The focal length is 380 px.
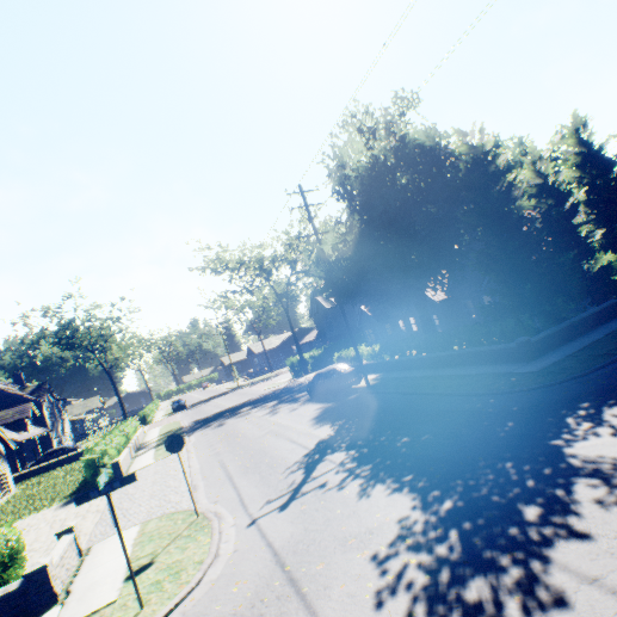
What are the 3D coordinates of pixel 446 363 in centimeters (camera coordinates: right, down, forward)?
(705, 278, 1881)

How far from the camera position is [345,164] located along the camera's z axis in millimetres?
22843

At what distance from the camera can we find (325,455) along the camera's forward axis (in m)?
12.2

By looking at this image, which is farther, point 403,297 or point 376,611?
point 403,297

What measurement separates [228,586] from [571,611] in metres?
5.40

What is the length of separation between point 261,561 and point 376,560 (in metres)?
2.44

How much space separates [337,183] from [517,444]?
20.5 metres

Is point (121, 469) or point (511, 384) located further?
point (121, 469)

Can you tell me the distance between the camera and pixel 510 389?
1165cm

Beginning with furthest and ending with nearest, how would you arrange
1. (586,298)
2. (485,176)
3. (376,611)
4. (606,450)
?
1. (586,298)
2. (485,176)
3. (606,450)
4. (376,611)

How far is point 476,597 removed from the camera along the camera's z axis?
453 centimetres

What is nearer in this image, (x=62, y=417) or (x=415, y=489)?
(x=415, y=489)

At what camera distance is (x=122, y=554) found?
32.6ft

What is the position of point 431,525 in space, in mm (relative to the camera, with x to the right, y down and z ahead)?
(2100, 3680, 6319)

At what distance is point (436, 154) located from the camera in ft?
69.4

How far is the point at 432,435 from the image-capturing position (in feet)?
34.4

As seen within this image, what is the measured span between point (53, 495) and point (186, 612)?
66.6 feet

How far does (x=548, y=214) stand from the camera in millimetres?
18797

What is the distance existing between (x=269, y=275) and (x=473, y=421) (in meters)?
38.3

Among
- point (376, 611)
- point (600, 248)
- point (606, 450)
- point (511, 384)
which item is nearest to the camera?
point (376, 611)

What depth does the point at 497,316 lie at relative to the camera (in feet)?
55.0

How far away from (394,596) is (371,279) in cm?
1817

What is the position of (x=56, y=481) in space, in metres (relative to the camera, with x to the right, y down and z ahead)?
(-17.13, 11.88, 27.58)
